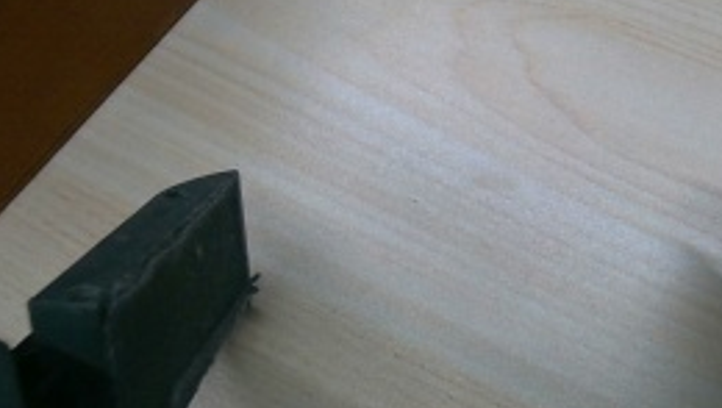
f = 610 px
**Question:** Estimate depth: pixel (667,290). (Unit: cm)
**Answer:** 9.6 centimetres.

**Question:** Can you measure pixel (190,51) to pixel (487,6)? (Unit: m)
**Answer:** 0.064 metres.

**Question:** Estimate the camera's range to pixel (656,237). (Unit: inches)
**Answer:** 3.9 inches.

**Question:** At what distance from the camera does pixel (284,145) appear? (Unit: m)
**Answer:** 0.118 metres.

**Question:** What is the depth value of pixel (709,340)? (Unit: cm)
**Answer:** 9.2 centimetres.

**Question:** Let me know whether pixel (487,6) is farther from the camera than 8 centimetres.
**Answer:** Yes.

